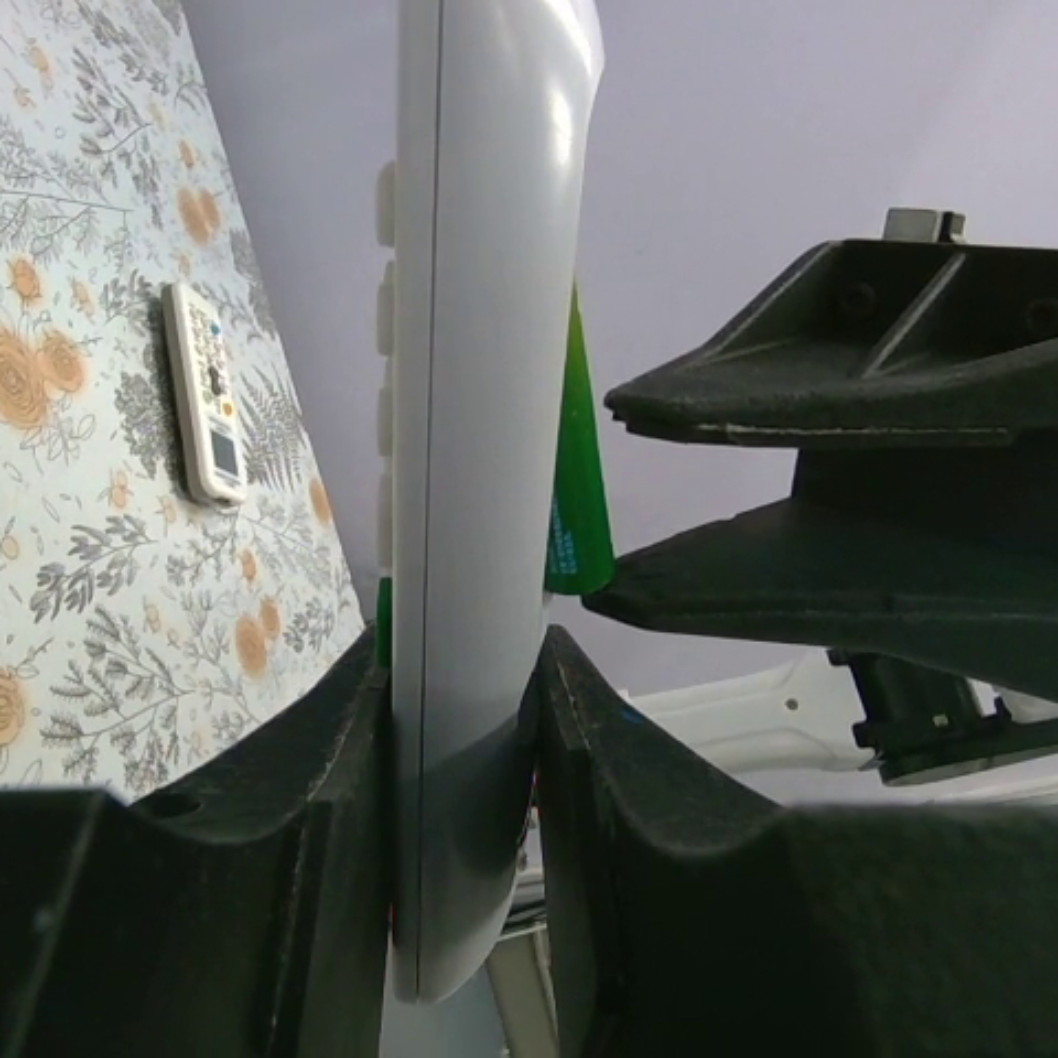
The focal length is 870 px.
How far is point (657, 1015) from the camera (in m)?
0.058
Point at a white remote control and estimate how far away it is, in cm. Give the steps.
Location: (208, 408)
Edges: (188, 286), (220, 500)
Apparent size = √((220 - 188)² + (500 - 286)²) = 216 px
True size ≈ 13.2 cm
Distance = focal length · true size / apparent size = 870 · 13.2 / 216 = 53.2 cm
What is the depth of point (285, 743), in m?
0.091
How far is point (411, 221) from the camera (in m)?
0.078
